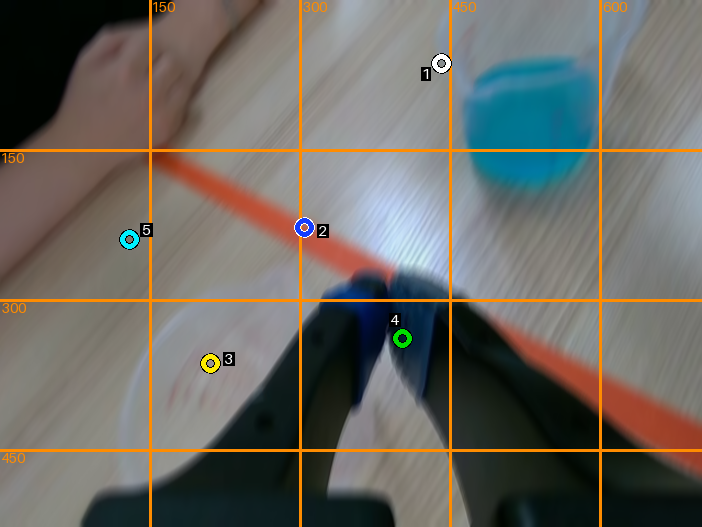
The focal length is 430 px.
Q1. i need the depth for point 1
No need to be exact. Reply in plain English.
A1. Along the camera's viewing axis, point 1 is 0.34 meters out.

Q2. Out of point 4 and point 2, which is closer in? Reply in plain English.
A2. Out of point 4 and point 2, closest to the camera is point 4.

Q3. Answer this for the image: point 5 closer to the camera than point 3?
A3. no

